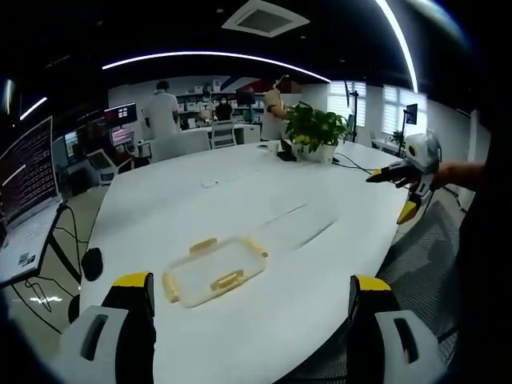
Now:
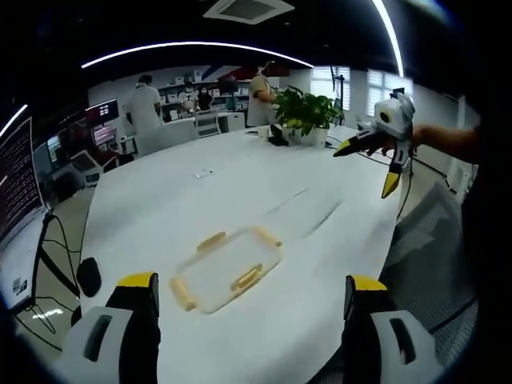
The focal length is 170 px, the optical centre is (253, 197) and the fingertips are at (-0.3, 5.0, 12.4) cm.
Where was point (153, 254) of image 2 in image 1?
[153, 251]
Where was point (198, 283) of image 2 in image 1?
[185, 280]
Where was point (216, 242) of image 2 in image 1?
[207, 247]
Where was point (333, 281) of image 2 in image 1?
[314, 292]
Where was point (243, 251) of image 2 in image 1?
[231, 258]
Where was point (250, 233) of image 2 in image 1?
[240, 242]
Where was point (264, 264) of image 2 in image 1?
[245, 271]
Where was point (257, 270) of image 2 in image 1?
[237, 274]
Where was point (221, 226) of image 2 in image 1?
[215, 233]
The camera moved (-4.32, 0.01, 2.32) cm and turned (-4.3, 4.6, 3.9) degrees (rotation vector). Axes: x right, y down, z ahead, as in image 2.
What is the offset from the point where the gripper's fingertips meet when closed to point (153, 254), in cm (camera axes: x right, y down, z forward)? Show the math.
Same point in image 1: (153, 251)
Lens distortion: too large to triangulate
Depth by eye ~ 28.6 cm
Right of the camera ~ -20.2 cm
Down from the camera ~ 11.3 cm
Offset = (right, down, depth) - fingertips = (-20.2, 11.3, 28.6) - (-0.3, 5.0, 12.4) = (-19.9, 6.3, 16.2) cm
Between the fingers? no
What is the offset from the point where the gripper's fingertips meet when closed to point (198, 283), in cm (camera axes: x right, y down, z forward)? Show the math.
Same point in image 1: (185, 280)
Lens distortion: too large to triangulate
Depth by eye ~ 24.1 cm
Right of the camera ~ -9.0 cm
Down from the camera ~ 13.8 cm
Offset = (right, down, depth) - fingertips = (-9.0, 13.8, 24.1) - (-0.3, 5.0, 12.4) = (-8.7, 8.8, 11.7) cm
Between the fingers? no
